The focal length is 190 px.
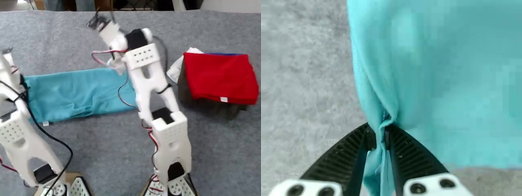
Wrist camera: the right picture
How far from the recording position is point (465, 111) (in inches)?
5.87

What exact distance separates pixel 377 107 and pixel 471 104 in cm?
7.4

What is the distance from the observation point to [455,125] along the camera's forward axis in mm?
158

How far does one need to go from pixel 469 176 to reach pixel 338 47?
0.194 metres

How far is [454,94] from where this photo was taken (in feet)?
0.463

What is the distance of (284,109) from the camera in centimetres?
14.8

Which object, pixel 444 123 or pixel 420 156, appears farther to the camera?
pixel 444 123

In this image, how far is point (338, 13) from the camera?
0.109 meters

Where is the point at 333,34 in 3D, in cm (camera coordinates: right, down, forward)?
(-3.3, -3.8, 11.6)

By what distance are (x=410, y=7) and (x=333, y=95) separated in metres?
0.082

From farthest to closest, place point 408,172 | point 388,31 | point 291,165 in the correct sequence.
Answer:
point 291,165, point 388,31, point 408,172

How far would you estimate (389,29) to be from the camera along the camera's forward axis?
4.43 inches

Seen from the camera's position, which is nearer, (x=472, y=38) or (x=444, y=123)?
(x=472, y=38)

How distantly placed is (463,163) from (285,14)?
0.192 m

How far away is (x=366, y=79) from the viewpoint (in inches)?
4.84

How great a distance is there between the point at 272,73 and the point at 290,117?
4.1 centimetres

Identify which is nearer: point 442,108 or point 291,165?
point 442,108

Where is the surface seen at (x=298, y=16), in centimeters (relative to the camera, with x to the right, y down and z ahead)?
(-5.2, -4.7, 10.9)

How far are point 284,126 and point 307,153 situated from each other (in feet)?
0.120

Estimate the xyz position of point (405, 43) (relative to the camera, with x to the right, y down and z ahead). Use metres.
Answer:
(0.011, -0.033, 0.117)

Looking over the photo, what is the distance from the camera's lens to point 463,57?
4.88 inches

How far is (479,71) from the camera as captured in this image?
0.427 feet

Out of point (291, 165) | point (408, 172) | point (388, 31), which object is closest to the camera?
point (408, 172)
